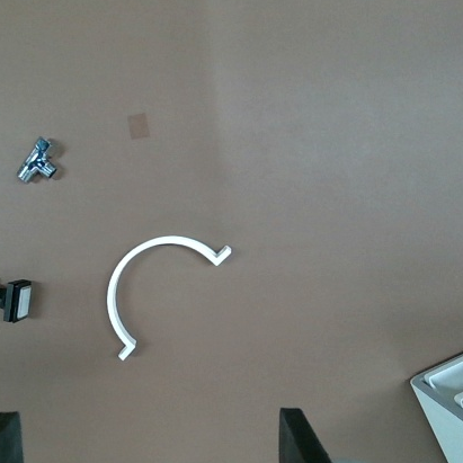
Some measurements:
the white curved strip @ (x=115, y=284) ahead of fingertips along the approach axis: 38.9 cm
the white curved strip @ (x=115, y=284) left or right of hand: left
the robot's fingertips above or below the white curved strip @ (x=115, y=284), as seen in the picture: below
